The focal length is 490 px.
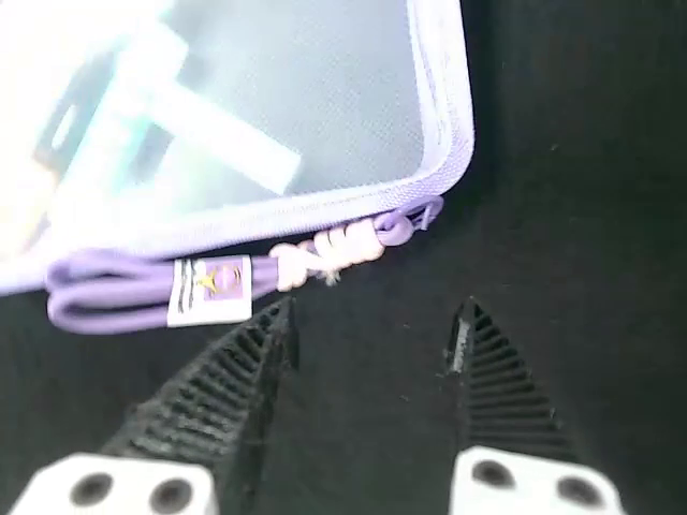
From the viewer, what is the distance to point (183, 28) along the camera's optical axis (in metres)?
0.191

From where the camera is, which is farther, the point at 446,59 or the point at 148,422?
the point at 446,59

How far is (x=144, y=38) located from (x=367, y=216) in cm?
11.3

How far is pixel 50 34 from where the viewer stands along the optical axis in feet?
0.646

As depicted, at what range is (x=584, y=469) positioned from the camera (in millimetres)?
81

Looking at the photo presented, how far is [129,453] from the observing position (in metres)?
0.084

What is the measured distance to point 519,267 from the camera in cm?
18.7

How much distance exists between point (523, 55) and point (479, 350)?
0.396 feet

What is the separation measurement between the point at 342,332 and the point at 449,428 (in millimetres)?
58

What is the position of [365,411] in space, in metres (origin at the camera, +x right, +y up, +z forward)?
(0.011, -0.065, 0.197)

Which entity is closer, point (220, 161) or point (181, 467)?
point (181, 467)

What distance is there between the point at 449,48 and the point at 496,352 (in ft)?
0.370

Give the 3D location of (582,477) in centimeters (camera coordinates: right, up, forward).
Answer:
(3.9, -3.6, 7.8)

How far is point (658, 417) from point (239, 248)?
176 mm

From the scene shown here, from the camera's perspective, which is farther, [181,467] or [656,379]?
[656,379]

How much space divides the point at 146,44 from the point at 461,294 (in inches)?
6.22

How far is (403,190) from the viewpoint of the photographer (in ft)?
0.585

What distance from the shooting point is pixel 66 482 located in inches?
2.97

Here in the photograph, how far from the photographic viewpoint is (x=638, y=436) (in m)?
0.189

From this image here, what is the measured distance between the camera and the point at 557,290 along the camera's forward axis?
186mm

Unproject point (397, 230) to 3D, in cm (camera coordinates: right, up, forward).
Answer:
(2.3, 0.8, 18.3)
